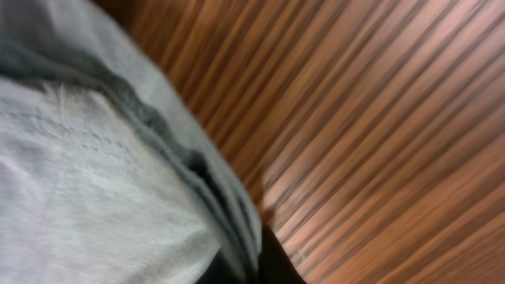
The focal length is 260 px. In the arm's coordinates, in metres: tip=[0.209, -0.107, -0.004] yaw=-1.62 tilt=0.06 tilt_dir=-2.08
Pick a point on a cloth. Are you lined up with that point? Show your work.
Cloth: at (127, 204)
Going straight down, the gripper lands at: (248, 218)
Offset right in the picture ~ -0.045 m
Offset up in the picture ~ 0.008 m
Picture right, in the arm's axes = (cos(yaw), sin(yaw)) = (cos(-1.62), sin(-1.62)) = (-0.049, -0.999)
Picture up, in the arm's axes = (-sin(yaw), cos(yaw)) = (0.999, -0.049)
Move = offset right * picture right + offset up * picture up = -0.045 * (-0.049, -0.999) + 0.008 * (0.999, -0.049) = (0.010, 0.045) m
New position = tip + move = (0.209, -0.107) + (0.010, 0.045) = (0.219, -0.062) m
Length of the move = sqrt(0.010**2 + 0.045**2) = 0.046 m
Lined up (within 0.02 m)? 0.046 >= 0.02, so no
